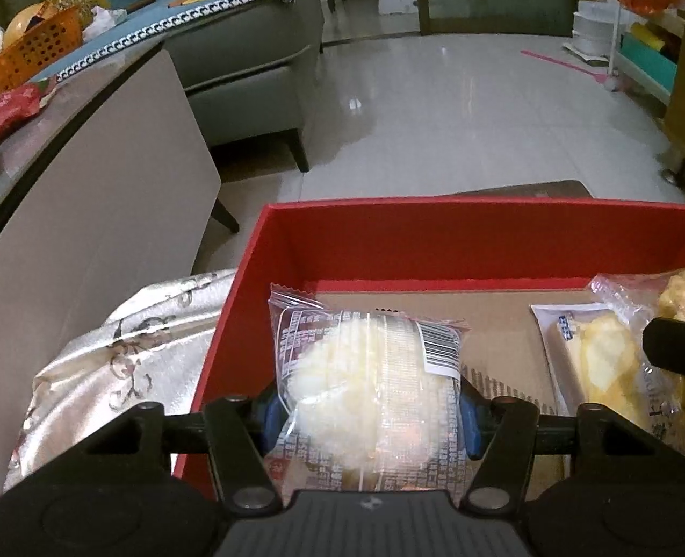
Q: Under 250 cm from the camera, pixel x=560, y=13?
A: Yes.
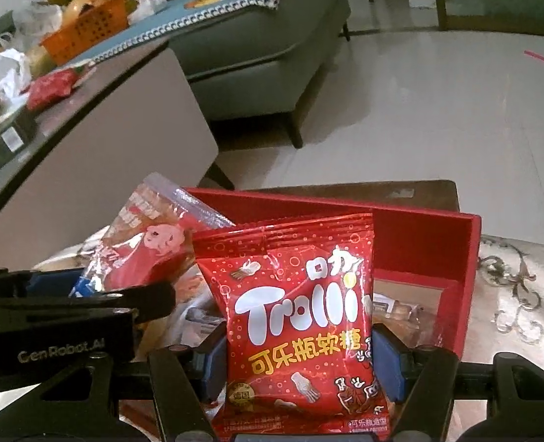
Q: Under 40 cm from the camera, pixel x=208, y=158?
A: No.
